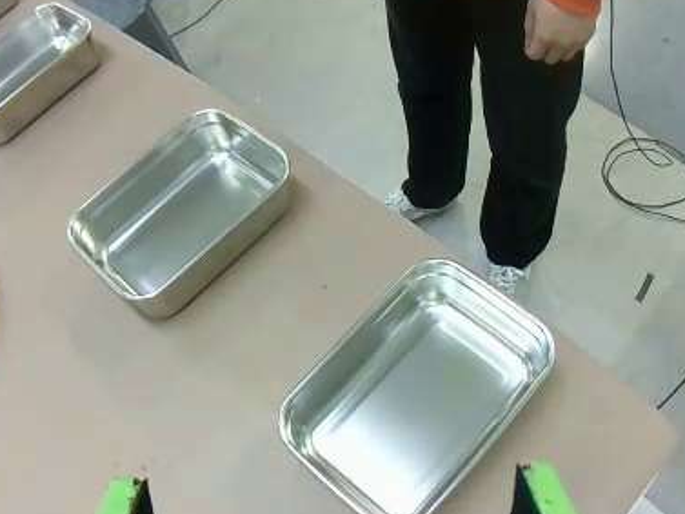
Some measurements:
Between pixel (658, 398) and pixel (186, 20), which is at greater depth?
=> When pixel (658, 398) and pixel (186, 20) are compared by camera distance, the farther is pixel (186, 20).
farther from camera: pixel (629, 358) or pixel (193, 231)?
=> Of pixel (629, 358) and pixel (193, 231), the more remote from the camera is pixel (629, 358).
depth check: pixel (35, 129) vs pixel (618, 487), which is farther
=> Measured from the camera, the farther of pixel (35, 129) and pixel (618, 487) is pixel (35, 129).
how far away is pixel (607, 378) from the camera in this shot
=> The z-distance from the camera to pixel (607, 378) is 48.6 cm.
